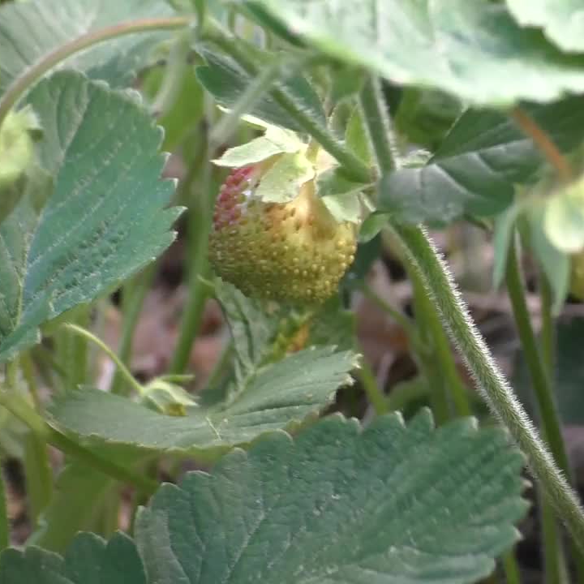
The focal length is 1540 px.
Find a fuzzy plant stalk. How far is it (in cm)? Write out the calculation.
Position in the image: (543, 410)
Endpoints: (515, 241), (562, 577)
Span in the image = √((562 - 515)² + (577 - 241)²) = 339 px
Actual span ≈ 5.6 cm
Depth = focal length × actual span / span in the image = 1540 × 5.6 / 339 = 25.4 cm
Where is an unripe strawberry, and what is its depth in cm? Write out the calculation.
Position in the image: (279, 241)
Endpoints: (216, 206), (342, 276)
Span in the image = √((342 - 216)² + (276 - 206)²) = 144 px
Actual span ≈ 2.1 cm
Depth = focal length × actual span / span in the image = 1540 × 2.1 / 144 = 22.5 cm
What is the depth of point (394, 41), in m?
0.168
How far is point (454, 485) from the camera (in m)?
0.198
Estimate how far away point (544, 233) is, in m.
0.170
